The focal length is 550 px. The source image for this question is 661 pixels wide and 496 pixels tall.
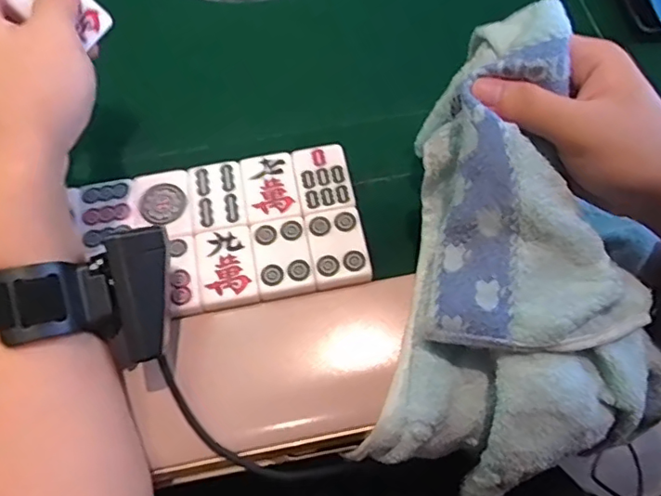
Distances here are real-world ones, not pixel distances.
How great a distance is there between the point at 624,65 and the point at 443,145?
100 mm

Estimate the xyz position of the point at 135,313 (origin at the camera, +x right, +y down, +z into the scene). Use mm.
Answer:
(-103, 34, 293)

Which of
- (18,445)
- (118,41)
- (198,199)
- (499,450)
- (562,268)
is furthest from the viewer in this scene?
(118,41)

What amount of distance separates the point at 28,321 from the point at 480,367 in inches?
9.41

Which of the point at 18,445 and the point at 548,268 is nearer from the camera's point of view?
the point at 18,445

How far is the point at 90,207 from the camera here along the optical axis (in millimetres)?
367

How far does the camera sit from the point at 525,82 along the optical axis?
28.0 centimetres

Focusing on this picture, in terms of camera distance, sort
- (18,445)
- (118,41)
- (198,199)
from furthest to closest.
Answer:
1. (118,41)
2. (198,199)
3. (18,445)

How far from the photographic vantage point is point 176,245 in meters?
0.356

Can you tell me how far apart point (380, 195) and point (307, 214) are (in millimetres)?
63

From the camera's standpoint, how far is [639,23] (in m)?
0.444

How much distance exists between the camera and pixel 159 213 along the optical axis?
0.364 metres

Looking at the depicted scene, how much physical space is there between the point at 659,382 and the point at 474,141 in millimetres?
189

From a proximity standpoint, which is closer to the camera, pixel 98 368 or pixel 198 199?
pixel 98 368

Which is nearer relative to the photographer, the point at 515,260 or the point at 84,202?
the point at 515,260

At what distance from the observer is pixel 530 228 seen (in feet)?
0.931

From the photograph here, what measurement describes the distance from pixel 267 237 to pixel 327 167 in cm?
6.5

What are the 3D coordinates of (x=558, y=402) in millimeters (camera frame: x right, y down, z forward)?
(121, 82, 292)

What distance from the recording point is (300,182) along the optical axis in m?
0.373

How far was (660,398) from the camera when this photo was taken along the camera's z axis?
0.338 meters

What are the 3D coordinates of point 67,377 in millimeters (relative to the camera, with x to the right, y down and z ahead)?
(-127, 62, 269)

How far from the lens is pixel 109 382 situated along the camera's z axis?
293 mm

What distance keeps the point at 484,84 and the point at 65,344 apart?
0.247 meters
